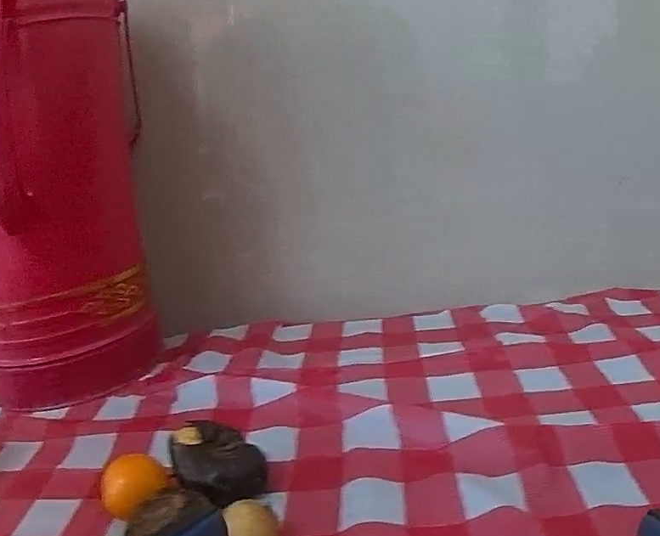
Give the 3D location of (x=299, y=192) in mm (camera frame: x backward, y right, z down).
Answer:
(-517, -26, -62)

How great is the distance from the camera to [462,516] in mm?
241

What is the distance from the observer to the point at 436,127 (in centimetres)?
50.1

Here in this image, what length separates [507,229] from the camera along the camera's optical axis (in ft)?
1.685

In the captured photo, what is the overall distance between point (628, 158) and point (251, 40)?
329mm

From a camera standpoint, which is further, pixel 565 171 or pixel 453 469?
pixel 565 171

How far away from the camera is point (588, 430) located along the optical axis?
28.9cm

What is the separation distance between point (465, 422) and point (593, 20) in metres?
0.367

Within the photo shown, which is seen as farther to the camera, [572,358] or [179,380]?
[179,380]

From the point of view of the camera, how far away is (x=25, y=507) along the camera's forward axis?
0.283 meters

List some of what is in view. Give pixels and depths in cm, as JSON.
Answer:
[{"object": "red-and-white checked tablecloth", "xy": [621, 434], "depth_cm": 28.5}]

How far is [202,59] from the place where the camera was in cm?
49.8

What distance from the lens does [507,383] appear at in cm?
35.9

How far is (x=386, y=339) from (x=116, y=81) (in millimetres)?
270

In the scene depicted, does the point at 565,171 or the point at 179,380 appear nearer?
the point at 179,380

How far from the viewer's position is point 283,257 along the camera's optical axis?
0.528 meters

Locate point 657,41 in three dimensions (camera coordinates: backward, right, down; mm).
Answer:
(-470, 270, -207)

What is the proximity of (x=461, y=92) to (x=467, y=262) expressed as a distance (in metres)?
0.143
